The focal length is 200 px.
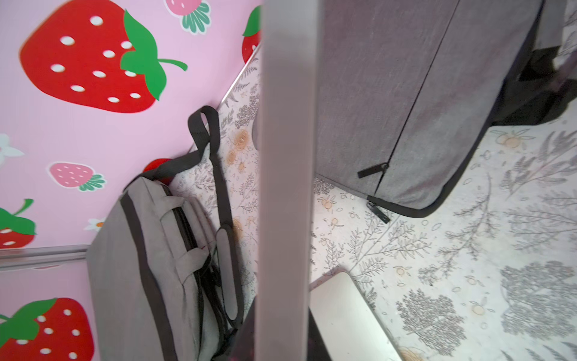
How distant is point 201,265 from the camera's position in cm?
36.3

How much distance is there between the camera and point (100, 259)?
0.501 metres

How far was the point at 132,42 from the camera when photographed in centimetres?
30.8

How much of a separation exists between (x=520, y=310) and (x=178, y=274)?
0.453 meters

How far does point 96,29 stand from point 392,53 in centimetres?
39.2

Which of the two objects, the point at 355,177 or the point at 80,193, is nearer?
the point at 355,177

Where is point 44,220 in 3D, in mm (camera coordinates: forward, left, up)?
(381, 451, -61)

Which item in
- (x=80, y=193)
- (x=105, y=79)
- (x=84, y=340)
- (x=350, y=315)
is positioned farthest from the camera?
(x=84, y=340)

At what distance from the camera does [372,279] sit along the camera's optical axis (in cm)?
25.7

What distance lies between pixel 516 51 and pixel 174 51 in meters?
0.445

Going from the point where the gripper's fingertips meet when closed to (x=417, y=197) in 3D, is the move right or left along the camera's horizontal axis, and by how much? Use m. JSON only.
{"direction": "right", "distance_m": 0.146}

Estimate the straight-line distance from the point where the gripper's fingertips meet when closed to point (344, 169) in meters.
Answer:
0.190

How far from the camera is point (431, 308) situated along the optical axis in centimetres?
22.4

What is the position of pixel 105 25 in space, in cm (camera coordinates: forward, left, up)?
(27.9, 24.5, 21.0)

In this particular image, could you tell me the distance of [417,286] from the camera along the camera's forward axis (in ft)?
0.762

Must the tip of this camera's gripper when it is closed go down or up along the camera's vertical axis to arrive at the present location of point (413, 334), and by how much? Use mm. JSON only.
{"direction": "down", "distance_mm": 109}

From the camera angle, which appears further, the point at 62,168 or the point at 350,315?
the point at 62,168

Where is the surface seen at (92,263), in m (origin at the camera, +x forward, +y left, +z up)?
(0.499, 0.472, -0.178)

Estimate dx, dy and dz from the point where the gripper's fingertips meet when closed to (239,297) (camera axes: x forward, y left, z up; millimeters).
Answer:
(249, 73, -127)

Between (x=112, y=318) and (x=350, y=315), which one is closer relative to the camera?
(x=350, y=315)

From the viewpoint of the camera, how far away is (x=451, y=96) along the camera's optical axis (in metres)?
0.209

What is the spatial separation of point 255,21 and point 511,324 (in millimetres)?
544

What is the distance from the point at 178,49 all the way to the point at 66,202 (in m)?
0.343

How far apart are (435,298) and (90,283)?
0.744 metres

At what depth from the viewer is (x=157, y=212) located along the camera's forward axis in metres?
0.430

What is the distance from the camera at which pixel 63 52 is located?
0.888 feet

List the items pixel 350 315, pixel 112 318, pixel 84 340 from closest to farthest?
pixel 350 315 → pixel 112 318 → pixel 84 340
